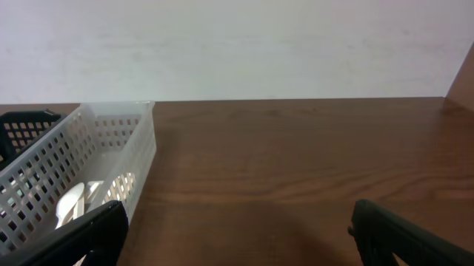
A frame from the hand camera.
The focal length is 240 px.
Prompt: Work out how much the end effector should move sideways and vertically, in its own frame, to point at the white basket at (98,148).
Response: left: 23.9cm and down: 12.6cm

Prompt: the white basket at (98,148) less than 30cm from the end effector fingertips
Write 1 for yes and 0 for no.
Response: 0

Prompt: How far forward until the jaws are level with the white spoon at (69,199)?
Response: 17.0cm

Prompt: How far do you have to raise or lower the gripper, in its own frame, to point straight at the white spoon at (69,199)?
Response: down: 13.6cm

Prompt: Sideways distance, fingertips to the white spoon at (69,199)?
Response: left: 21.4cm

